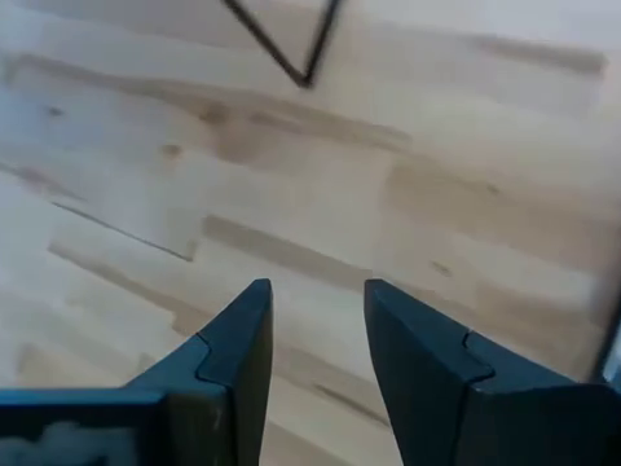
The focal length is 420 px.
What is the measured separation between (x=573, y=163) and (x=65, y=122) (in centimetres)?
42.5

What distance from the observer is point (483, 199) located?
283 millimetres

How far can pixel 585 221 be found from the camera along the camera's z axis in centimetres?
26.5

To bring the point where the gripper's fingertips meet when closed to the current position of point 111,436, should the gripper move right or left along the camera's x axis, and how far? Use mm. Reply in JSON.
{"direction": "left", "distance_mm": 21}

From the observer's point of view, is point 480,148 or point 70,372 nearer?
point 480,148

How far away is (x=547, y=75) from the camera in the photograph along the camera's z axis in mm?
276

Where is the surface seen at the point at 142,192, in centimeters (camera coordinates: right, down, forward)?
(-14.7, -3.6, 36.1)

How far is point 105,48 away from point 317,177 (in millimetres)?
248

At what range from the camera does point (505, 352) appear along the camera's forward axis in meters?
0.071

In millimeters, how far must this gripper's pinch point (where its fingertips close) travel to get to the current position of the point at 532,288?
211

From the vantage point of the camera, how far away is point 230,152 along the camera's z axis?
0.339 meters

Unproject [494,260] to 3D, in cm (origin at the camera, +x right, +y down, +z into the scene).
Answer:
(11.9, 1.8, 27.8)

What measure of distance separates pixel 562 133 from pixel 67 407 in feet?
1.009

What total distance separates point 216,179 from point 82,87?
17.8cm

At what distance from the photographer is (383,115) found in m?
0.305

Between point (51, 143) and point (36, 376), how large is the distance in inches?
8.83

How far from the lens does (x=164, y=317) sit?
13.63 inches

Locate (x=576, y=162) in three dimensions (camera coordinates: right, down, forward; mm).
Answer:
(165, -44, 269)

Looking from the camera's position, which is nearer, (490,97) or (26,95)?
(490,97)

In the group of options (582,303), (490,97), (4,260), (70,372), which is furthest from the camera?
(4,260)

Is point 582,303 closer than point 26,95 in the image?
Yes

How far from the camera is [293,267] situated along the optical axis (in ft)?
1.040

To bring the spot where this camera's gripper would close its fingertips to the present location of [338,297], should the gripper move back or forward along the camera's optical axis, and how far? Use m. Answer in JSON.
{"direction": "forward", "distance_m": 0.196}

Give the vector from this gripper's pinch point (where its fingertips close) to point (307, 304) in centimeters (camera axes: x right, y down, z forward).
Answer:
(-0.7, 3.5, 20.3)

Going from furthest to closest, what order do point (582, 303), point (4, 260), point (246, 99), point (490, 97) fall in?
point (4, 260), point (246, 99), point (490, 97), point (582, 303)

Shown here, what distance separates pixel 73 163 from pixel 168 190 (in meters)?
0.114

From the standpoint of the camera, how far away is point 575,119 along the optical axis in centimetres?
27.0
